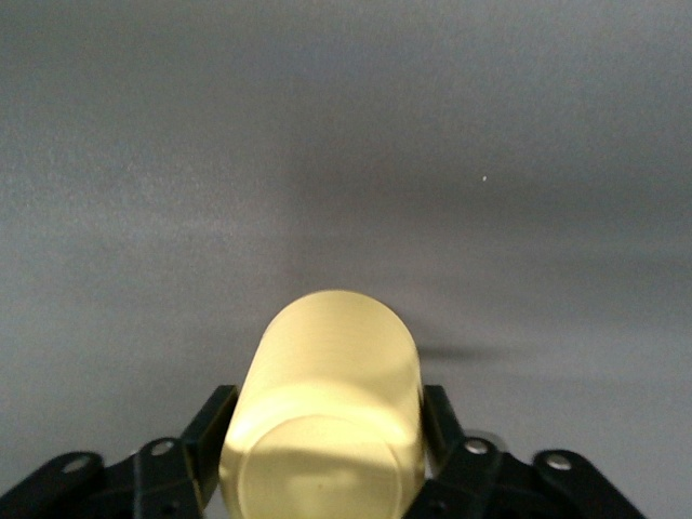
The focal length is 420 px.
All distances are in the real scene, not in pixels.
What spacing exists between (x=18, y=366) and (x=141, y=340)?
0.061 meters

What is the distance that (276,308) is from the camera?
19.1 centimetres

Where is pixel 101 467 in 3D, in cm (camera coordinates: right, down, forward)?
(-6.4, 5.3, 10.7)

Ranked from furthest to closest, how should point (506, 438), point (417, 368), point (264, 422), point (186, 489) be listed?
1. point (506, 438)
2. point (417, 368)
3. point (264, 422)
4. point (186, 489)

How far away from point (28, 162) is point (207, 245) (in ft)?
0.289

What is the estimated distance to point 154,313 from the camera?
0.193 metres

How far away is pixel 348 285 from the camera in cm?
19.0

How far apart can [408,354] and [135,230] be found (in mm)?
132

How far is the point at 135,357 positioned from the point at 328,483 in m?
0.127

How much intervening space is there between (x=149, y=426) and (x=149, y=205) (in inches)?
4.13

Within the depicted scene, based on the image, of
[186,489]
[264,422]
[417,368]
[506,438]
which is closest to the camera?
[186,489]

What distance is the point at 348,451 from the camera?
4.32 inches

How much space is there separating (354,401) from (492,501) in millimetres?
39

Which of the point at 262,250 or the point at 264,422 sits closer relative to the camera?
the point at 264,422

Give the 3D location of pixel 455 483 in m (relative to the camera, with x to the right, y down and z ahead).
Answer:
(0.024, 0.049, 0.092)

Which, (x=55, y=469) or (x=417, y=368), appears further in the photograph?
(x=417, y=368)

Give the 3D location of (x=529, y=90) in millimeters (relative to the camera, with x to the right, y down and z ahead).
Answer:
(78, -74, 180)

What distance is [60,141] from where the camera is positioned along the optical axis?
185 mm

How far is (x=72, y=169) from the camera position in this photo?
0.186 m

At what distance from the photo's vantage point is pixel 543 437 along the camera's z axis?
197mm

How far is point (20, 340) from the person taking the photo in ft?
0.640

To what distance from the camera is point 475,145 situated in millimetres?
183

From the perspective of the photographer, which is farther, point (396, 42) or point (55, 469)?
point (396, 42)
